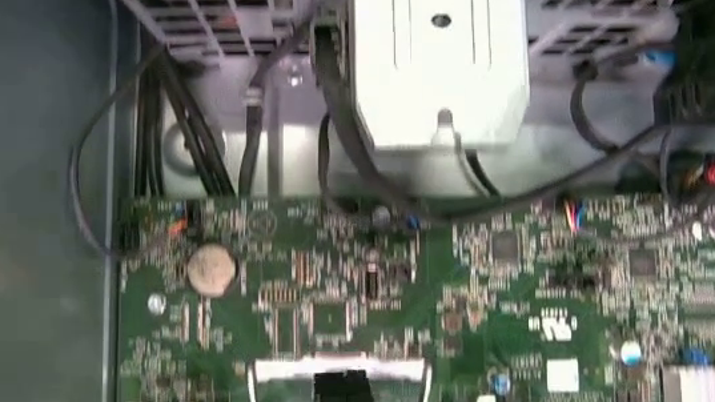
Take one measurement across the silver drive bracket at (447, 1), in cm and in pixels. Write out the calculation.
Real size ~ 4.8 cm
Opposite edges: (354, 4), (524, 0)
Apparent size = sqrt((524 - 354)**2 + (4 - 0)**2) = 170 px
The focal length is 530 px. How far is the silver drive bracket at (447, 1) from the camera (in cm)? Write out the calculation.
Distance from the camera = focal length * real size / apparent size = 530 * 4.8 / 170 = 15.0 cm
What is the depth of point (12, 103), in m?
0.152
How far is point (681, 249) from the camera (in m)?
0.221
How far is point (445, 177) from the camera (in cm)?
23.8
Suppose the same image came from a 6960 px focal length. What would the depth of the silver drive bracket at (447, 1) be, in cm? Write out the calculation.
Distance from the camera = focal length * real size / apparent size = 6960 * 4.8 / 170 = 196.5 cm
